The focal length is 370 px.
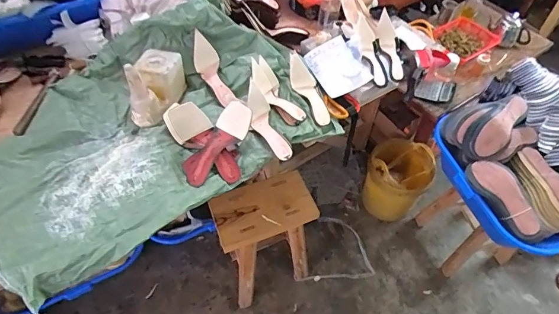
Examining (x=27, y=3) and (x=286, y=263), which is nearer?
(x=27, y=3)

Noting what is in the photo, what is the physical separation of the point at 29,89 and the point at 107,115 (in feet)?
0.99

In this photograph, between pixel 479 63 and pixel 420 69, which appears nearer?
pixel 420 69

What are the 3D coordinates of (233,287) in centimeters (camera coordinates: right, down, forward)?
(-18.0, 51.7, 148.3)

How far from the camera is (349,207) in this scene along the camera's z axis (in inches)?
68.11

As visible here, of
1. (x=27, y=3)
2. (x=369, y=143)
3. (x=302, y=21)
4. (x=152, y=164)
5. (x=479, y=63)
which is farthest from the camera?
(x=369, y=143)

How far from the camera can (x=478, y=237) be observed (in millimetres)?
1375

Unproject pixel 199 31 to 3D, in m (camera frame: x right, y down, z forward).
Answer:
(-0.229, -0.361, 1.078)

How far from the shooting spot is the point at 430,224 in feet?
5.65

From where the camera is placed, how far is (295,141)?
1.04 meters

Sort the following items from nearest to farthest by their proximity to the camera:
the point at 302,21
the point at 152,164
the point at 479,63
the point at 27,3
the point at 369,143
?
1. the point at 152,164
2. the point at 27,3
3. the point at 302,21
4. the point at 479,63
5. the point at 369,143

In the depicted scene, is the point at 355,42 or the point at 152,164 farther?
the point at 355,42

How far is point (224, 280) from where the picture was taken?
4.892ft

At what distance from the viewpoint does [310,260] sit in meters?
1.58

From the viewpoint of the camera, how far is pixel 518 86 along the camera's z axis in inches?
48.99

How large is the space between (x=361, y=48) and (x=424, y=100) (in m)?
0.49

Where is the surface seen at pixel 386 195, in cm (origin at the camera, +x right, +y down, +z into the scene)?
(44.8, 16.3, 155.0)

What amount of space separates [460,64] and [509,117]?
0.63m

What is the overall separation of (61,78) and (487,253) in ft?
5.72

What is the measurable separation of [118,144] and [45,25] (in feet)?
1.53

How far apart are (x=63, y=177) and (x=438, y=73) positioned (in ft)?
4.60

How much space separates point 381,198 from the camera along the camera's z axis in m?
1.57

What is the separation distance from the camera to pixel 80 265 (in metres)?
0.81
